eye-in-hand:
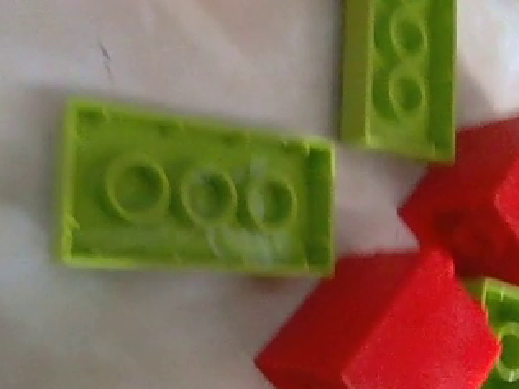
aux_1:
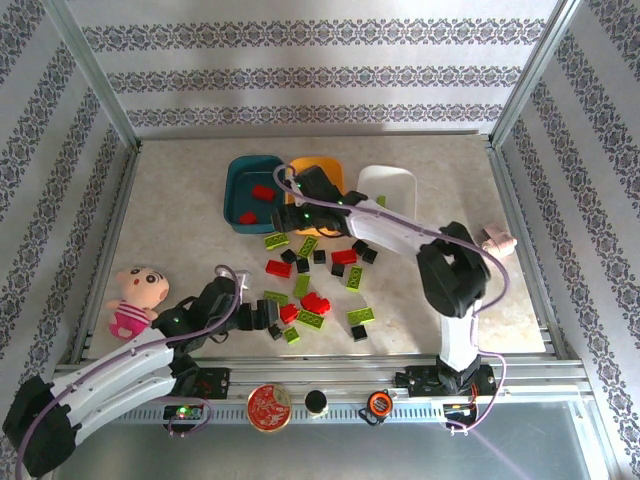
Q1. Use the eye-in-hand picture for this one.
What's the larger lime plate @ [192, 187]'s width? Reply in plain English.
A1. The breadth of the larger lime plate @ [192, 187] is about 3.1 cm.

